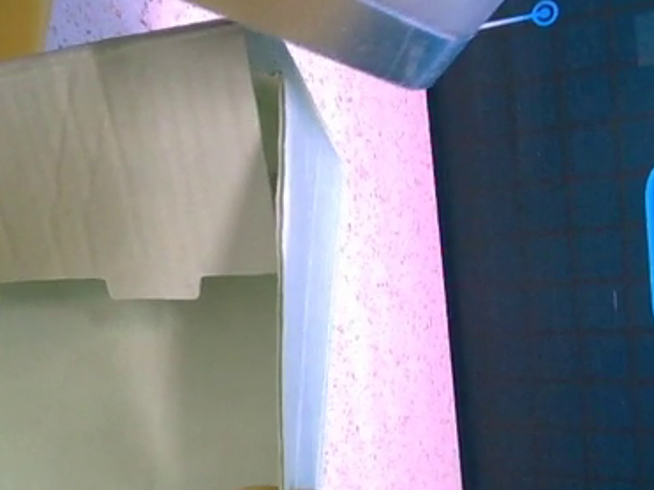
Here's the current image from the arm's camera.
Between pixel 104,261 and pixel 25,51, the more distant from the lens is pixel 25,51.
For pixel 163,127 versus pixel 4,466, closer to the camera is pixel 163,127.
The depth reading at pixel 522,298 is 0.542 m.
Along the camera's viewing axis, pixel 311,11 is 0.073 m out.
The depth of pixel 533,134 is 0.527 m.
